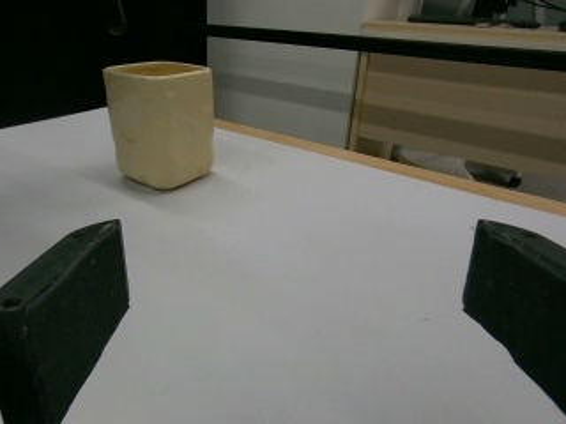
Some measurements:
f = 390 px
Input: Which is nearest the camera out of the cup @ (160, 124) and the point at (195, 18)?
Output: the cup @ (160, 124)
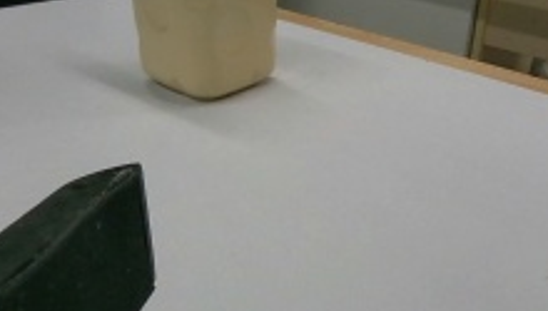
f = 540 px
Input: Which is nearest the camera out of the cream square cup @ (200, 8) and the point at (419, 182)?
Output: the point at (419, 182)
